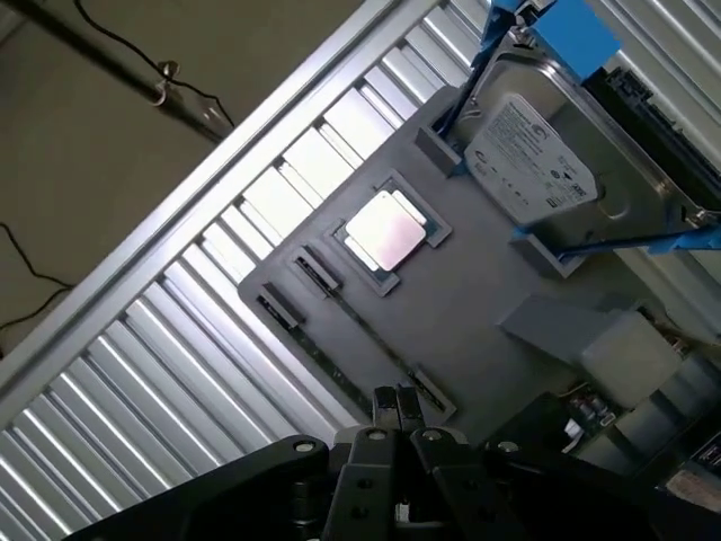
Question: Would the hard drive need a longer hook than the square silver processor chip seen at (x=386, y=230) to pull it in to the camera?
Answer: No.

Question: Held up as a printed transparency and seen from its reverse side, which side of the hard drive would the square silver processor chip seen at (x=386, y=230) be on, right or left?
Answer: Right.

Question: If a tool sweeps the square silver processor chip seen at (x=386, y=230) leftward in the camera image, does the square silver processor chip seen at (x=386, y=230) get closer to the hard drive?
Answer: No.

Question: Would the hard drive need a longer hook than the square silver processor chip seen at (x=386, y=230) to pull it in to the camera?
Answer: No.

